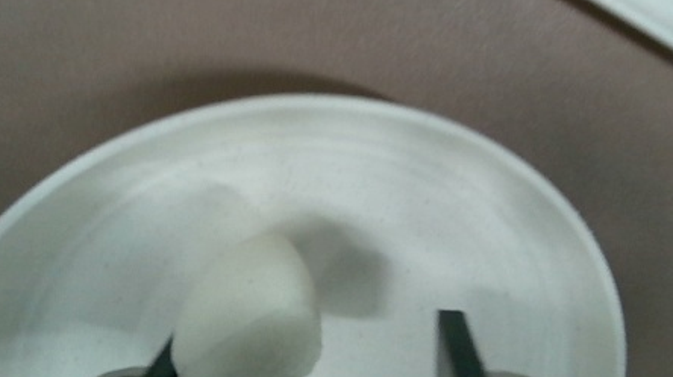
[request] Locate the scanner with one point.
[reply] I can't tell, because I don't see any scanner.
